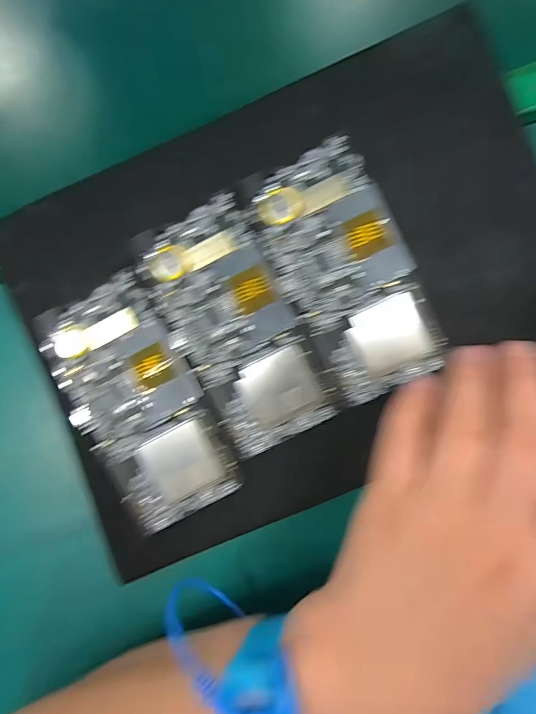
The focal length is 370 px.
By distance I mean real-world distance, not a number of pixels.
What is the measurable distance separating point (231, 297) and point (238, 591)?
18.1 cm

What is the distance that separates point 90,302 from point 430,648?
0.244 meters

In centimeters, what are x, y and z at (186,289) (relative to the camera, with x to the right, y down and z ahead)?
(-5.1, -4.3, 23.2)

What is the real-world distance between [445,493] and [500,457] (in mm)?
24

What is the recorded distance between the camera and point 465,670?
0.437 ft

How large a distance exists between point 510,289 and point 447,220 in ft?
0.190

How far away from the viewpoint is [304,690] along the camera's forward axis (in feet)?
0.450

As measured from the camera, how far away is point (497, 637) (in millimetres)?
130

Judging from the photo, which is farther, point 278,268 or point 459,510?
point 278,268

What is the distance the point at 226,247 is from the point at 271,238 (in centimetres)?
2.9

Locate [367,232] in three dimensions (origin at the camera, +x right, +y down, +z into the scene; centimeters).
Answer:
(6.0, -7.5, 22.4)

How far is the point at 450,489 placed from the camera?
142mm

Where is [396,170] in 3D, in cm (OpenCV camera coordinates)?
(8.3, -12.1, 24.0)

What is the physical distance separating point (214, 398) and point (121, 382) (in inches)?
2.39

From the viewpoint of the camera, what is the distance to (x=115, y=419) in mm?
235

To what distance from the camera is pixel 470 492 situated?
0.453ft

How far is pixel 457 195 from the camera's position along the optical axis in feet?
0.752

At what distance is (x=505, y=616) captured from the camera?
12.7 centimetres

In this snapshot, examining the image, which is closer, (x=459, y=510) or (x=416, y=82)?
(x=459, y=510)

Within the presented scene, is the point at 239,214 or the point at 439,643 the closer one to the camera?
the point at 439,643

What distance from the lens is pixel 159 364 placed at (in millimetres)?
233
